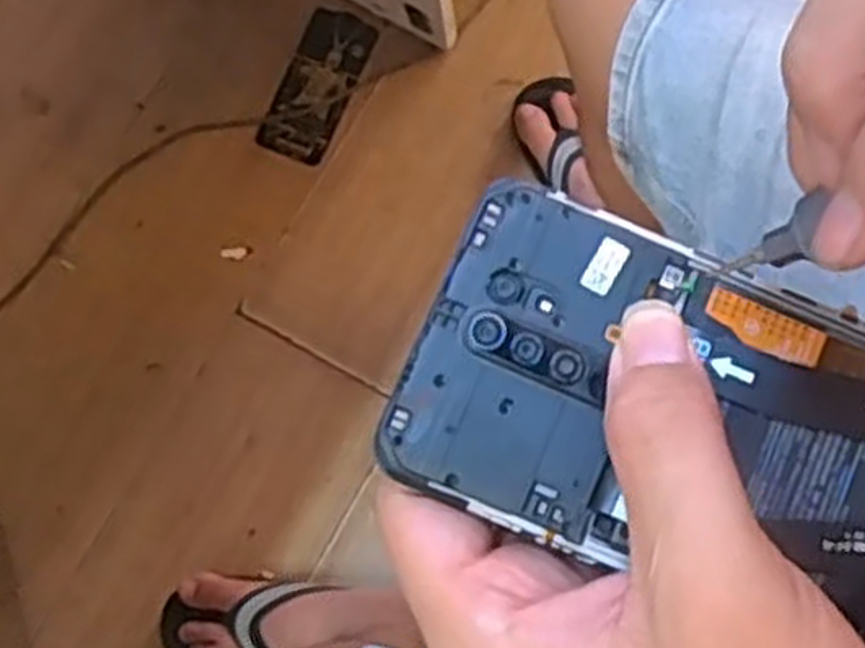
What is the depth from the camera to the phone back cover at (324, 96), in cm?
114.3
